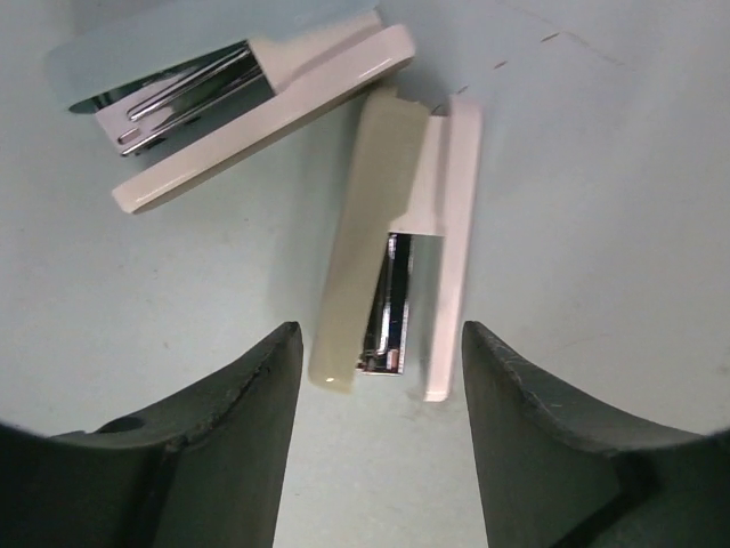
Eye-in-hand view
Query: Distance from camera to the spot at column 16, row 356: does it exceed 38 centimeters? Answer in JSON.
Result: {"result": false}
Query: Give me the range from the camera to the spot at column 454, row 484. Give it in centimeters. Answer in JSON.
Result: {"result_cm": 21}
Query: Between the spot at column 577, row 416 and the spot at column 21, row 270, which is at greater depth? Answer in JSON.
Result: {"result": "spot at column 21, row 270"}
